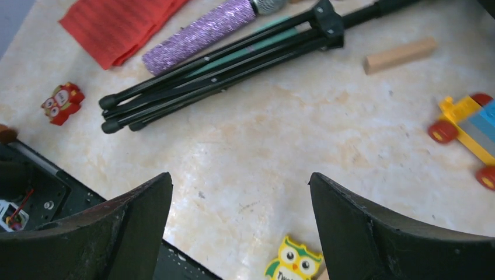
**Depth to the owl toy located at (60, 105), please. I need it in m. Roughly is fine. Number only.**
0.43

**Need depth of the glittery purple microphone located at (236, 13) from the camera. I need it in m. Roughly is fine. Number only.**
0.36

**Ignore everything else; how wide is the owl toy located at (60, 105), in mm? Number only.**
71

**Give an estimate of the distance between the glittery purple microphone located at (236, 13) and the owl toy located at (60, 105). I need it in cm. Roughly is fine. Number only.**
34

